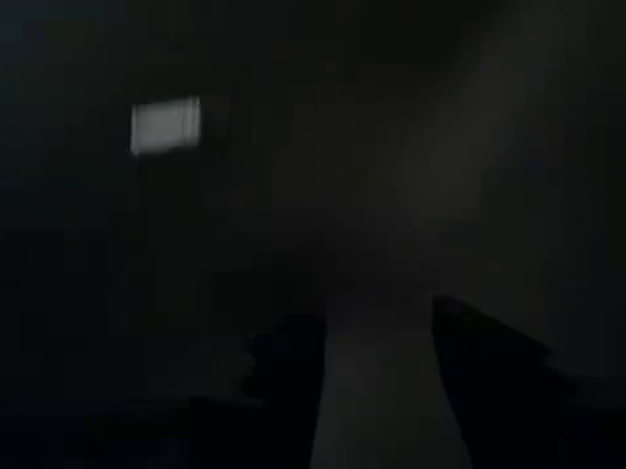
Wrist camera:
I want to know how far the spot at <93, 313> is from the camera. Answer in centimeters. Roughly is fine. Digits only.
20
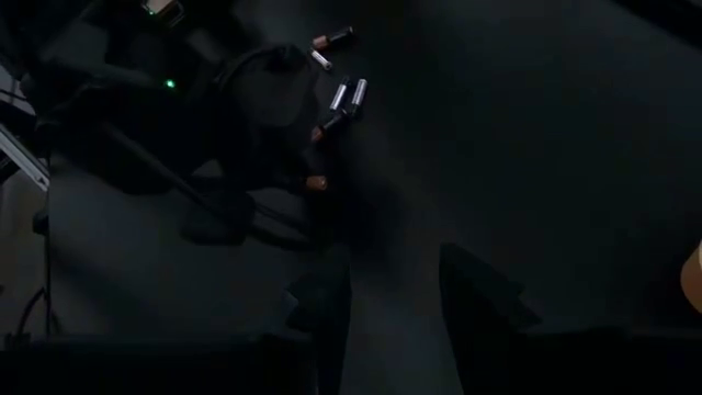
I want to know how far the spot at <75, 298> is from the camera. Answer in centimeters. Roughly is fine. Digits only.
44
